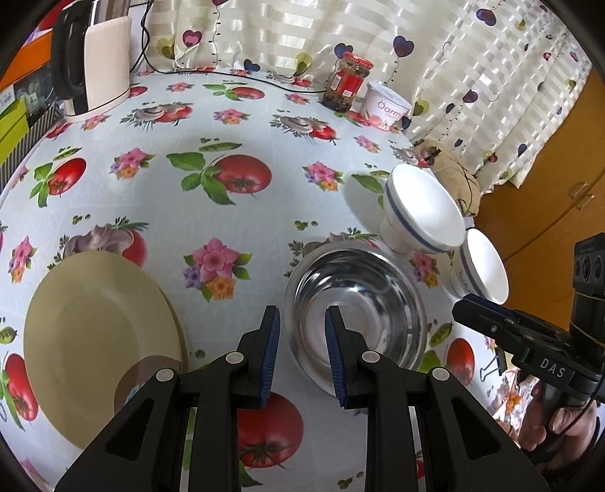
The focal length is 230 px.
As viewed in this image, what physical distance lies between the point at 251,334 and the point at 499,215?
1.10 metres

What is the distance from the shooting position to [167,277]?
16.7 centimetres

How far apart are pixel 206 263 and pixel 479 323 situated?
220mm

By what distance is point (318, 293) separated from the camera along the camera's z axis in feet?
0.64

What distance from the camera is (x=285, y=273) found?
205mm

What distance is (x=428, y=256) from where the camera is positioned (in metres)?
0.28

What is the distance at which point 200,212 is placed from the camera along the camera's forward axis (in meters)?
0.21

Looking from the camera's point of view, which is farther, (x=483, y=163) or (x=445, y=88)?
(x=483, y=163)

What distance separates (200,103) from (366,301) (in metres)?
0.39

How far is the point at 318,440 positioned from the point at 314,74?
675mm

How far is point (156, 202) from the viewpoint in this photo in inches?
7.67

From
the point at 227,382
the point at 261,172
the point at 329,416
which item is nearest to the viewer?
the point at 227,382

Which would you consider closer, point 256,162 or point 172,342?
point 172,342

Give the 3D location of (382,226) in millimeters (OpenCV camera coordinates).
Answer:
(98, -33, 267)

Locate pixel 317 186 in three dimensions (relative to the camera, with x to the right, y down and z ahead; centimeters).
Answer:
(2.0, -8.2, 27.5)

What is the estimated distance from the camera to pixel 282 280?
201mm

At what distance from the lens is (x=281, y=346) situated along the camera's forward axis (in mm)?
172
